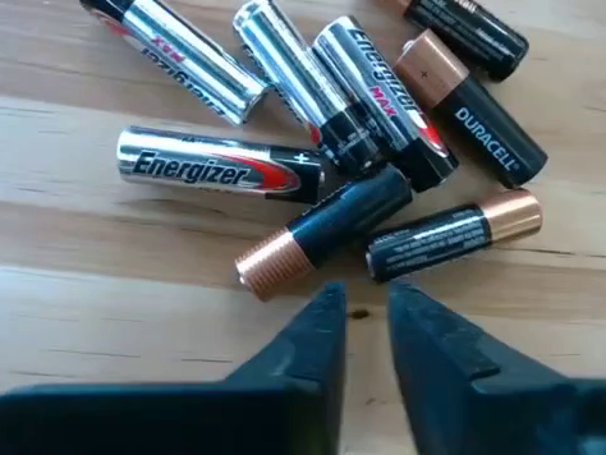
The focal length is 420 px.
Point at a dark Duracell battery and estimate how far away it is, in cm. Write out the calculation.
Pixel: (448, 91)
Endpoints: (405, 45), (530, 178)
Span in the image = √((530 − 405)² + (178 − 45)²) = 183 px
True span ≈ 5.0 cm
Distance = focal length × true span / span in the image = 420 × 5.0 / 183 = 11.5 cm
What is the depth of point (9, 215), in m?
0.107
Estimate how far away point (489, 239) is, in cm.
11.1
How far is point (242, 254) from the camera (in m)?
0.114
